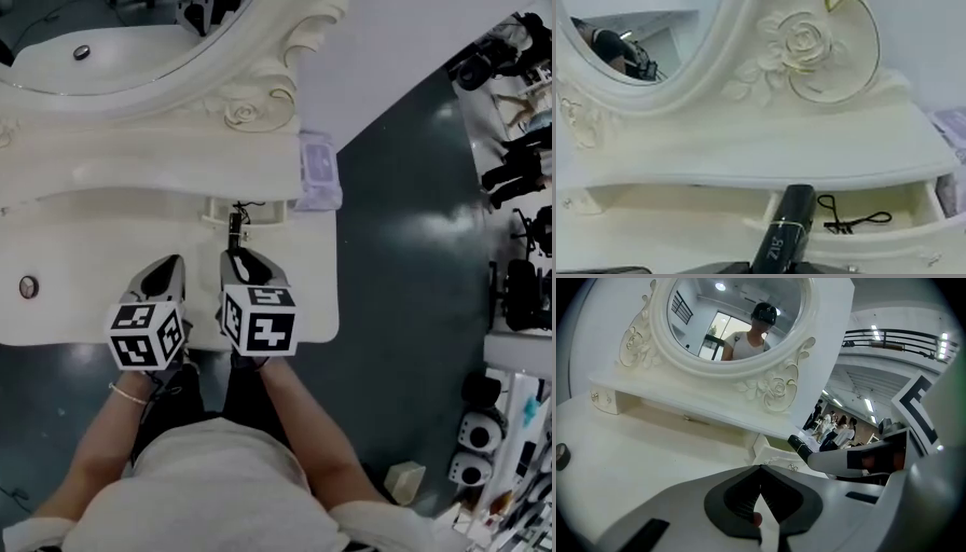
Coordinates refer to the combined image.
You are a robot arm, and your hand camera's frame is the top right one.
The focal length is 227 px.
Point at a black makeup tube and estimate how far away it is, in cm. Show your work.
Pixel: (780, 235)
Edge pixels: (763, 236), (803, 248)
Size in the image = √((803 − 763)² + (248 − 236)²) = 42 px
Real size ≈ 1.9 cm
Distance = focal length × real size ÷ size in the image = 227 × 1.9 ÷ 42 = 10.3 cm
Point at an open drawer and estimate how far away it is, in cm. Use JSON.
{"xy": [898, 241], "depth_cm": 13.6}
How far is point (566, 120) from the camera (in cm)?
42.7
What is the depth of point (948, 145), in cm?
17.3
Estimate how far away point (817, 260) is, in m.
0.161
